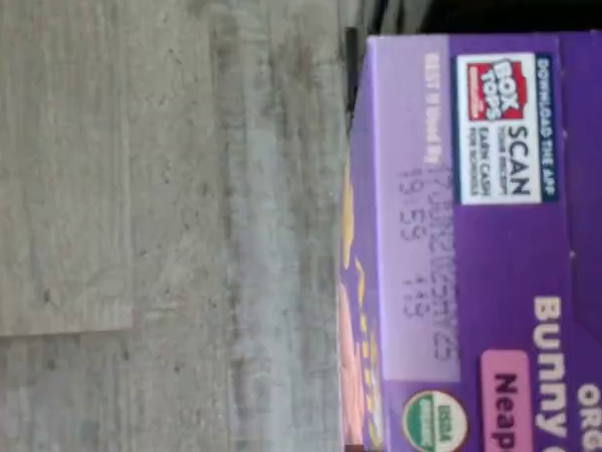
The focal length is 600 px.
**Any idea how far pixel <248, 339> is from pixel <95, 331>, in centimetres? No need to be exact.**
10 cm

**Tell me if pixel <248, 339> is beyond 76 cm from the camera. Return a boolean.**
false

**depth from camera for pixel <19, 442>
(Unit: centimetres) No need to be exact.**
37 cm

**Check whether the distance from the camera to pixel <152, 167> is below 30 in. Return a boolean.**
true

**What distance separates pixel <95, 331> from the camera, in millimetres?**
379 mm

